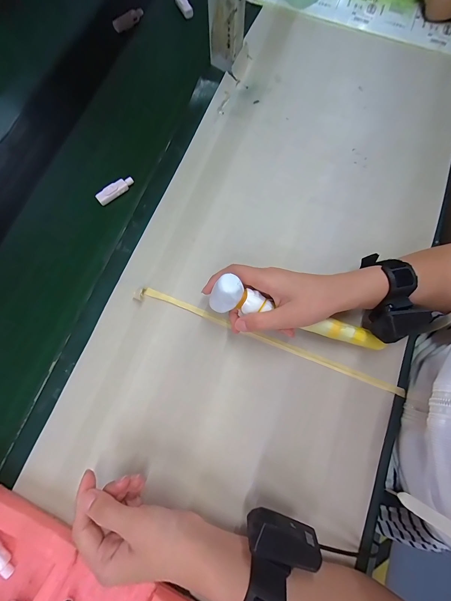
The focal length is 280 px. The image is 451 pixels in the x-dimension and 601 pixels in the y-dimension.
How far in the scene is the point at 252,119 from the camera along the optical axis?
43.3 centimetres

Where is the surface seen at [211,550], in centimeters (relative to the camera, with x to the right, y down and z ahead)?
(-1.3, 22.0, 24.4)

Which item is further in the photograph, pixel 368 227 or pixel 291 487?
pixel 368 227

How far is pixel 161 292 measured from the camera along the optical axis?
1.181 feet

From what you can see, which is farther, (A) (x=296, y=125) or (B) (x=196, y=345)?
(A) (x=296, y=125)

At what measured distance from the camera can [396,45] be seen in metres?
0.476

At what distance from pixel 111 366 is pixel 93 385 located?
0.092 ft

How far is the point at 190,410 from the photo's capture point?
32.6 centimetres

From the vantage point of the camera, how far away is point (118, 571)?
22.8 centimetres

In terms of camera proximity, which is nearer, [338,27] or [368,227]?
[368,227]

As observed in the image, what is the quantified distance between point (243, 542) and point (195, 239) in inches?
13.62

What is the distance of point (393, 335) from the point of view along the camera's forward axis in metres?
0.296

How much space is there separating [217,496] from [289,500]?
80 mm

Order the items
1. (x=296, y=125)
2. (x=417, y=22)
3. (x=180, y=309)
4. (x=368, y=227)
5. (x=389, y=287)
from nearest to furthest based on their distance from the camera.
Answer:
(x=389, y=287)
(x=180, y=309)
(x=368, y=227)
(x=296, y=125)
(x=417, y=22)

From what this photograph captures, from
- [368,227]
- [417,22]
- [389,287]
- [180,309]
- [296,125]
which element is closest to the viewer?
[389,287]

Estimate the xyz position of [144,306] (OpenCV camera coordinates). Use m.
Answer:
(-0.102, 0.007, 0.352)

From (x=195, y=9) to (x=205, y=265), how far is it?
0.468 meters

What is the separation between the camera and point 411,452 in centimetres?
31.4

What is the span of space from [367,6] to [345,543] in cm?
81.7

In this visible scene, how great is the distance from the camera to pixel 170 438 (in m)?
0.319

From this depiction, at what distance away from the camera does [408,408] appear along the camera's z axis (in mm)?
318

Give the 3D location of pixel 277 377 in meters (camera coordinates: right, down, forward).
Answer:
(0.062, 0.092, 0.333)

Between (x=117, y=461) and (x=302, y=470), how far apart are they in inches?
8.23
